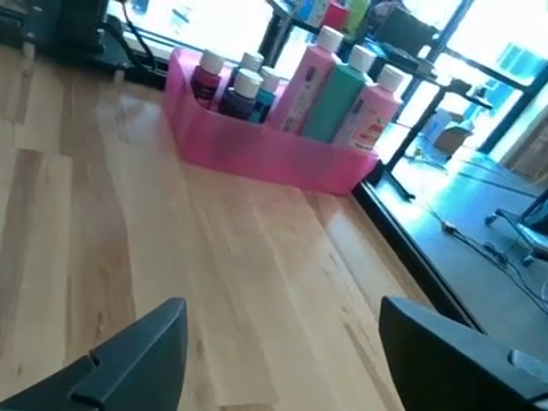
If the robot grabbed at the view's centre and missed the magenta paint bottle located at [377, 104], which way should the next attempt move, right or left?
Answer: right
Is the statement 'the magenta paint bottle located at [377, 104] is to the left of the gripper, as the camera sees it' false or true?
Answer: false
